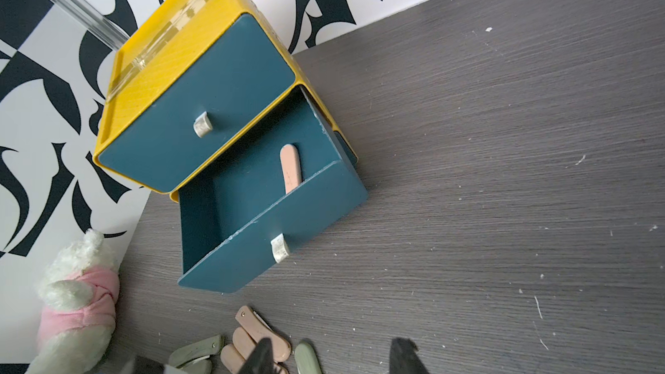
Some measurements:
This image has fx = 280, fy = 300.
- Range to the drawer at (240, 76)?
(A) 24.4 cm (B) 44.9 cm
- A
- The drawer at (240, 76) — real length?
(A) 53.6 cm (B) 25.8 cm (C) 37.2 cm (D) 17.9 cm
- D
